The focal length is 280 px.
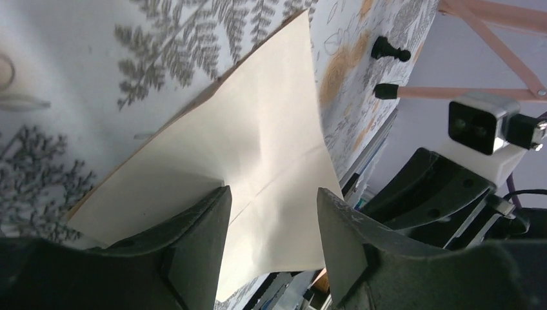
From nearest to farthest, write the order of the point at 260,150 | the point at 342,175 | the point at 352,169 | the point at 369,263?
the point at 369,263 → the point at 260,150 → the point at 342,175 → the point at 352,169

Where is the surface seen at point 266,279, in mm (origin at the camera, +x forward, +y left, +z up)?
(356, 11, -156)

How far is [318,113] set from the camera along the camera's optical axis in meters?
0.204

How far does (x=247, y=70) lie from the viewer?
0.390 ft

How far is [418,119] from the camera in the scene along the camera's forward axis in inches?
24.79

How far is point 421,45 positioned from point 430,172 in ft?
1.150

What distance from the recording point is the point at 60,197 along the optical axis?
7.7 cm

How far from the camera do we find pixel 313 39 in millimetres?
155

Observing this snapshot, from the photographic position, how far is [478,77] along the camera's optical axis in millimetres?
511

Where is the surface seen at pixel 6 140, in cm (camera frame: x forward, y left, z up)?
(6.1, 6.0, 0.4)

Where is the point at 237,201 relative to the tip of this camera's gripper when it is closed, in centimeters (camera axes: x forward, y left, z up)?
(1.7, 2.0, -0.7)

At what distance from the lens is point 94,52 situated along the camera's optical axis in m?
0.067

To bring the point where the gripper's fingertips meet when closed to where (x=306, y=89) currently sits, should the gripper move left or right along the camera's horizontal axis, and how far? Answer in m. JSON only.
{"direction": "right", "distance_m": 0.022}

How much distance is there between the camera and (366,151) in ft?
1.750

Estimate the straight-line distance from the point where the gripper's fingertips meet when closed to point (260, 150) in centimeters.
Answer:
2.6

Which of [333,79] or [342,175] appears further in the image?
[342,175]

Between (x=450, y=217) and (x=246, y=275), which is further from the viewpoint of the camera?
(x=246, y=275)

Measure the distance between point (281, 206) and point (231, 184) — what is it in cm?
7.1

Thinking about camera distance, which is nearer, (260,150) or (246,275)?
(260,150)

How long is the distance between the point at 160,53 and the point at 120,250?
2.19 inches

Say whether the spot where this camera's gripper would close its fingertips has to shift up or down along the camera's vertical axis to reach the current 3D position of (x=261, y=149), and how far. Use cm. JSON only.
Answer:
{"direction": "up", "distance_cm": 2.4}

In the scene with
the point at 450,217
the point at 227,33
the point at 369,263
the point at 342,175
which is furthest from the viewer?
the point at 342,175

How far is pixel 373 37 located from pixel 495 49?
15.8 cm

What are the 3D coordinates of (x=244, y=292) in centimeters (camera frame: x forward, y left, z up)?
(28.8, 3.1, -14.1)

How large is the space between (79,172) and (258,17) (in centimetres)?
8.4

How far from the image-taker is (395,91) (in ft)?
1.073

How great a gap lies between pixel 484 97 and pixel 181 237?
0.243 meters
